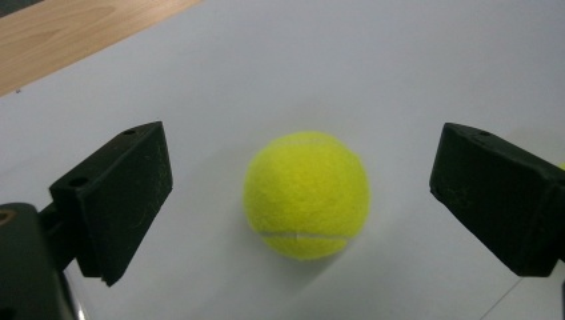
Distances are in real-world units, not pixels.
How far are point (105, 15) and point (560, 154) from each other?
1.271 feet

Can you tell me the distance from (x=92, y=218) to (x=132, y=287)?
129 mm

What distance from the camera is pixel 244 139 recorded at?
20.1 centimetres

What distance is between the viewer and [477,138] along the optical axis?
8.0cm

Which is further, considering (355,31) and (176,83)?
(355,31)

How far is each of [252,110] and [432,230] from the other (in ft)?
0.477

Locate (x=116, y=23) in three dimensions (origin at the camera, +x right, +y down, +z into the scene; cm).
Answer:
(-15.0, -12.4, 25.9)

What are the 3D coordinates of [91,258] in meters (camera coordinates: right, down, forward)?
(-0.043, 0.022, 0.064)

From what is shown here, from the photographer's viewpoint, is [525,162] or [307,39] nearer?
[525,162]

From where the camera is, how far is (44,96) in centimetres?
20.7

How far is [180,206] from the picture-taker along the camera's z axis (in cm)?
18.4

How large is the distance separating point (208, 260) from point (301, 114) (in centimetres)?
11.6

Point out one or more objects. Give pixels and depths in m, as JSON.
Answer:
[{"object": "yellow tennis ball", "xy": [305, 192], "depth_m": 0.125}]

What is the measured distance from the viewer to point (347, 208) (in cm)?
12.9

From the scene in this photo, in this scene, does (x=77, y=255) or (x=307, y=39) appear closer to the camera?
(x=77, y=255)

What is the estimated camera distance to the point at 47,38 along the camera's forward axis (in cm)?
25.1

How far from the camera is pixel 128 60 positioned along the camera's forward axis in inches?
8.68

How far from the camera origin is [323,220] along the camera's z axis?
12.6cm
